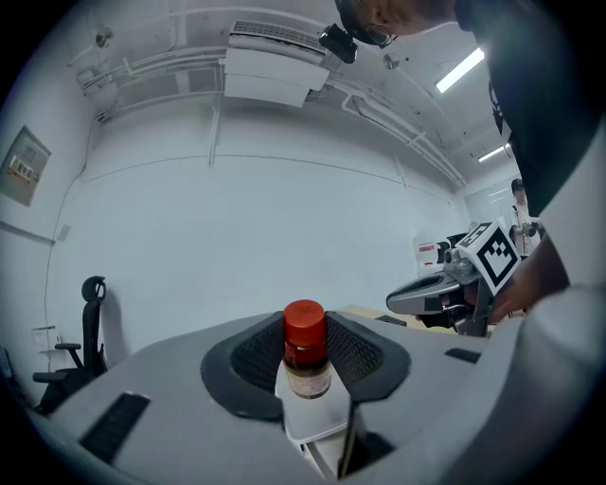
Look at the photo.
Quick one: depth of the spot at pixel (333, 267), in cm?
I'd estimate 114.8 centimeters.
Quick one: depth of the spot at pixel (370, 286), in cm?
I'd estimate 124.5 centimeters.
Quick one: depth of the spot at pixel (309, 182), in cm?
I'd estimate 125.4 centimeters.
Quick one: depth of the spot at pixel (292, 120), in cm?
I'd estimate 138.5 centimeters.
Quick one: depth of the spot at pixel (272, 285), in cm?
I'd estimate 94.9 centimeters.
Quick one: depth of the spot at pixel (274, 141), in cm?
I'd estimate 122.6 centimeters.
